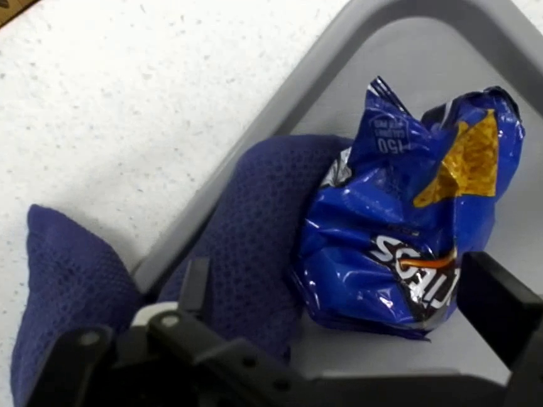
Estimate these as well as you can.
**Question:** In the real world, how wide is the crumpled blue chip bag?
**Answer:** About 84 mm.

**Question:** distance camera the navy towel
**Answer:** About 206 mm.

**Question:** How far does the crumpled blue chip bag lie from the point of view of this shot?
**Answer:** About 202 mm.

